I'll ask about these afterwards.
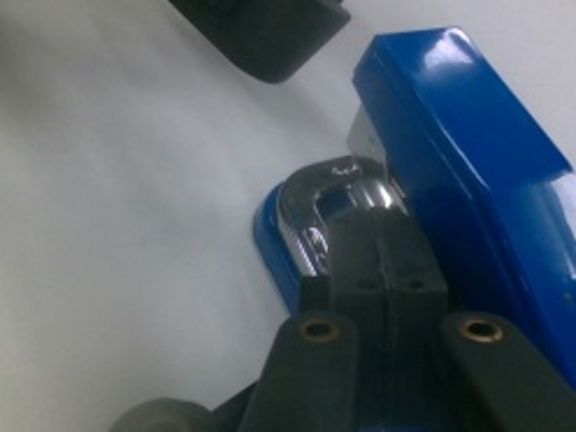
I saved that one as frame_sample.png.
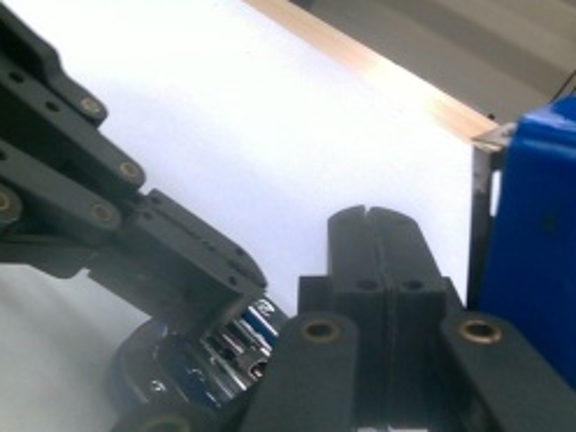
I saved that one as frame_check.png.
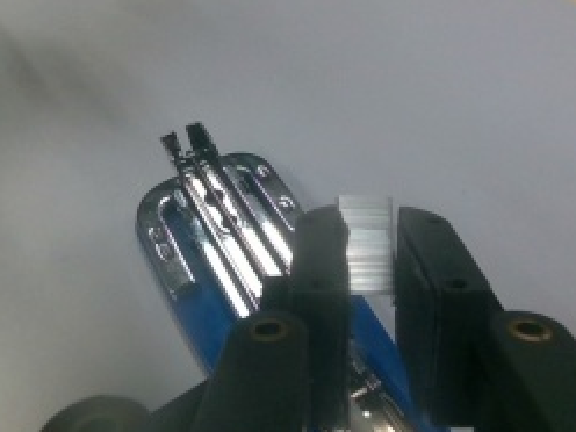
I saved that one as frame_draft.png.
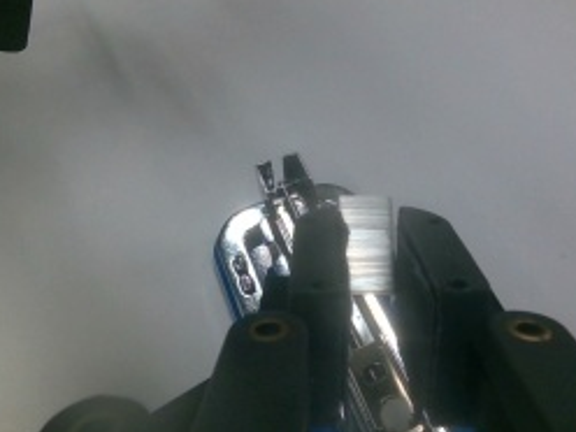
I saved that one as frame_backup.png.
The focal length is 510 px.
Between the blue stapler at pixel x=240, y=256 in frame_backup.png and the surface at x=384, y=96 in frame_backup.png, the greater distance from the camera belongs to the surface at x=384, y=96 in frame_backup.png.
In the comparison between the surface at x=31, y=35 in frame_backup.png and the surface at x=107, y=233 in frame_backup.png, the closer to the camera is the surface at x=107, y=233 in frame_backup.png.
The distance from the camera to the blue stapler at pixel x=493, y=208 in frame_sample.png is 8 centimetres.
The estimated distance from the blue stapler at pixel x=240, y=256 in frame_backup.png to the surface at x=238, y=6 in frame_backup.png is 18 centimetres.
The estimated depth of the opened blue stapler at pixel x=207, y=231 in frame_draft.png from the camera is 18 centimetres.
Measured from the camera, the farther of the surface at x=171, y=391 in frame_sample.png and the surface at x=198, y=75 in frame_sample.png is the surface at x=198, y=75 in frame_sample.png.
